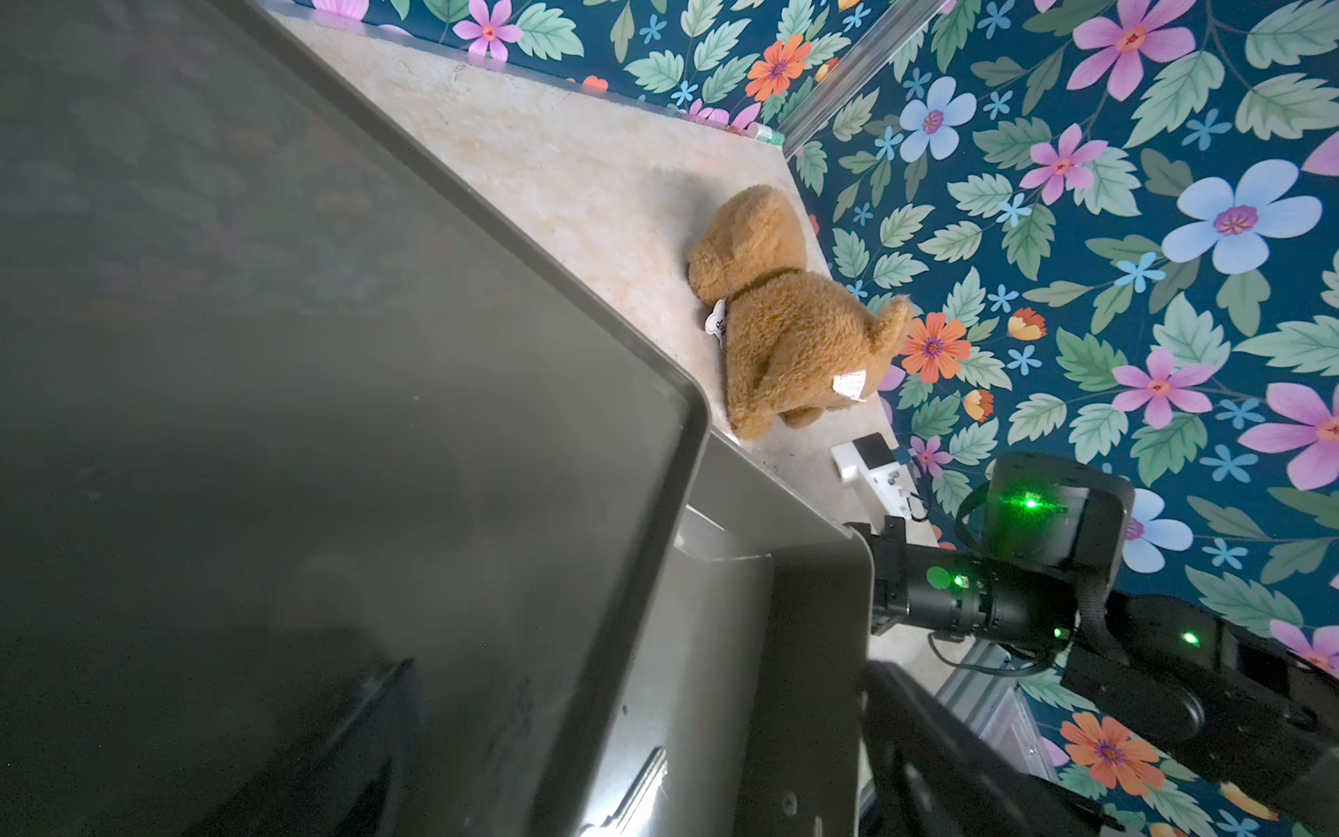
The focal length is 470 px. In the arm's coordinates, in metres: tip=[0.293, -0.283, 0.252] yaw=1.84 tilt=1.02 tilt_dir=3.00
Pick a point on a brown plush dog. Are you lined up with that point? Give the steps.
Brown plush dog: at (802, 333)
Going straight down, the gripper lands at: (583, 677)
Offset right in the picture ≈ 0.238 m
Offset up in the picture ≈ 0.239 m
Picture right, in the arm's axes = (cos(yaw), sin(yaw)) = (cos(1.84), sin(1.84)) = (-0.266, 0.964)
Picture up, in the arm's axes = (-sin(yaw), cos(yaw)) = (-0.964, -0.266)
Move = offset right × picture right + offset up × picture up = 0.238 × (-0.266, 0.964) + 0.239 × (-0.964, -0.266) = (-0.294, 0.166) m
Goal = tip + move = (0.293, -0.283) + (-0.294, 0.166) = (-0.001, -0.117) m
Distance to move = √((-0.294)² + 0.166²) = 0.338 m
Lined up (within 0.02 m)? 0.338 ≥ 0.02, so no
